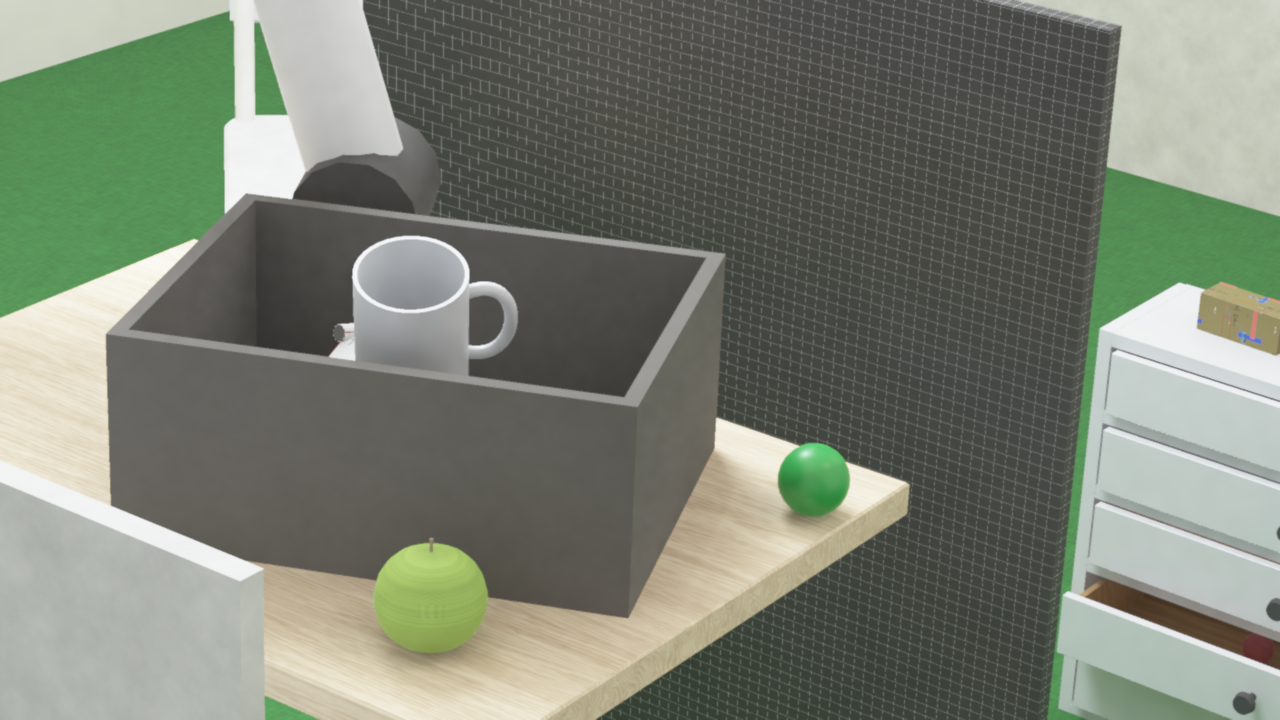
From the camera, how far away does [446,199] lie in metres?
3.075

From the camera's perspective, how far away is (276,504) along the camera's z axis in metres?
2.338

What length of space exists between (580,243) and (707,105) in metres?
0.376

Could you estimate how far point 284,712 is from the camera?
12.958 ft

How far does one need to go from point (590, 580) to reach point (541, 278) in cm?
32.8

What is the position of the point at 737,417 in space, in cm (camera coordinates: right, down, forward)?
(9.1, 5.3, 294.3)

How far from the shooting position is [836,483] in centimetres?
243.9

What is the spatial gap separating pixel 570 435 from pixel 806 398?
66.1 centimetres

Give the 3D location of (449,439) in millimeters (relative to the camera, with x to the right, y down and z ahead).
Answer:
(-137, 57, 2282)

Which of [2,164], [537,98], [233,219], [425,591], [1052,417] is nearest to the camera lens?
[425,591]

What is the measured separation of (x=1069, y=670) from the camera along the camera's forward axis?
4.007 m

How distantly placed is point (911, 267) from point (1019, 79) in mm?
214

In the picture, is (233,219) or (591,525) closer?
(591,525)

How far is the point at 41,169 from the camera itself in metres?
5.618

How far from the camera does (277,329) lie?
2.610m

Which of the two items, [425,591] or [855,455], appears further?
[855,455]

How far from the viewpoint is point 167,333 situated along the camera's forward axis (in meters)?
2.406
